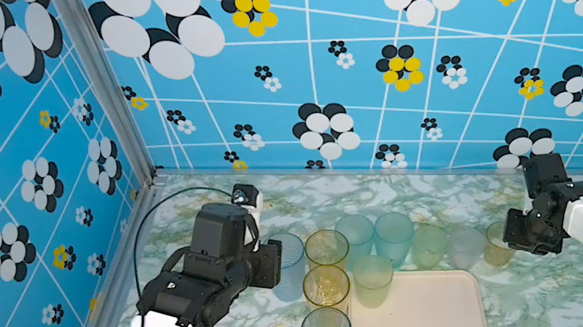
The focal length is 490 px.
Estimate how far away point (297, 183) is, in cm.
121.5
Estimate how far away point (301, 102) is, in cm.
111.7
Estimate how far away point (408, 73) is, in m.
1.064
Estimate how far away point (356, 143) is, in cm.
121.6
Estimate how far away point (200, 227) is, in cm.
57.2
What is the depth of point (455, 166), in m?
1.259
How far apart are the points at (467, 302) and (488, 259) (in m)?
0.108
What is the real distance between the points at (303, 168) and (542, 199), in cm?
69.6
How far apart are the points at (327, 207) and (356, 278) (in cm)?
27.4
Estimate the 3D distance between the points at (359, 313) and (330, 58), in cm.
53.6
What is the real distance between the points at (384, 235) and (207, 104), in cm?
51.5
